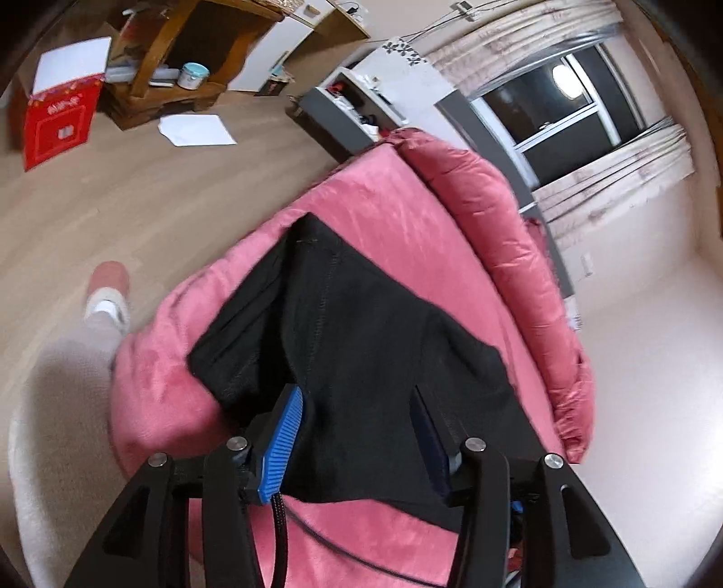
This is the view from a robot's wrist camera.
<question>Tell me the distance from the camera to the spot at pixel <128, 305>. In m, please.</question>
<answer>Approximately 0.459 metres.</answer>
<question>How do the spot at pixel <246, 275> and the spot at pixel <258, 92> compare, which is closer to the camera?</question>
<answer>The spot at pixel <246, 275> is in front.</answer>
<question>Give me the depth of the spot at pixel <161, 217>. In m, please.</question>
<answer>Approximately 0.593 metres.</answer>
